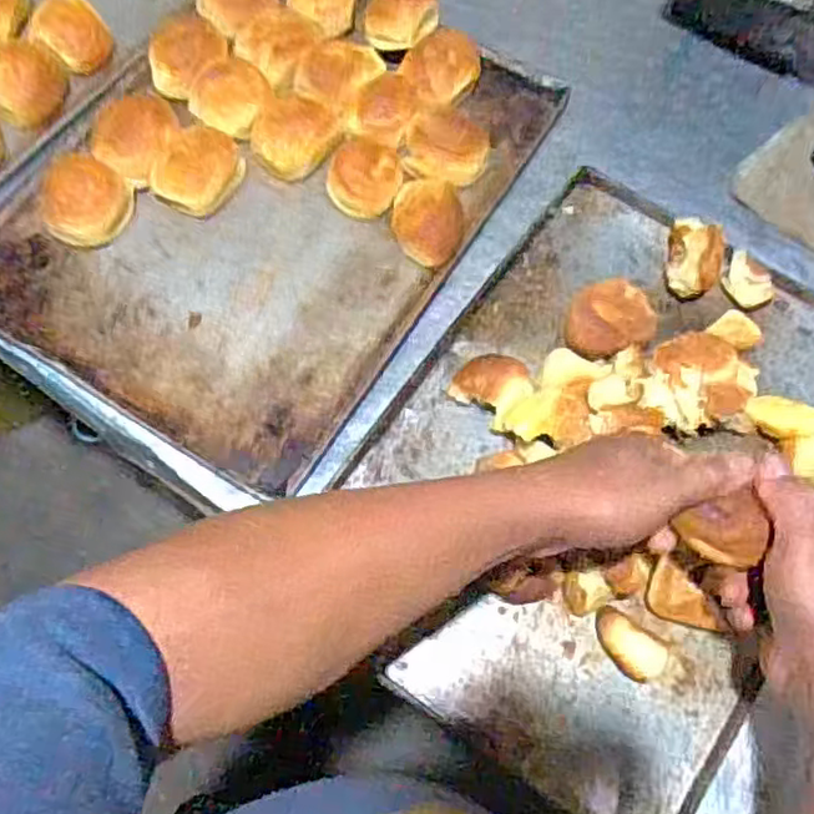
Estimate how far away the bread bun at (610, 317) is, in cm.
59.7
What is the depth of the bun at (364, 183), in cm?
63.8
